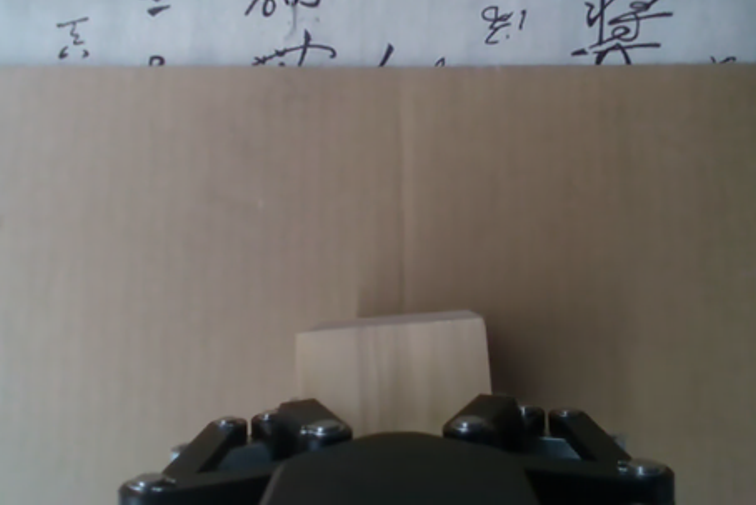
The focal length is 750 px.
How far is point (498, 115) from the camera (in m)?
0.316
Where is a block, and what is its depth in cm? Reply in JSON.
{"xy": [393, 370], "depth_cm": 19.0}
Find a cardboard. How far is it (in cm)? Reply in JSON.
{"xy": [675, 215], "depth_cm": 31.0}
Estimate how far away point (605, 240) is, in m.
0.309
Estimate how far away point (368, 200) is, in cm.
31.0
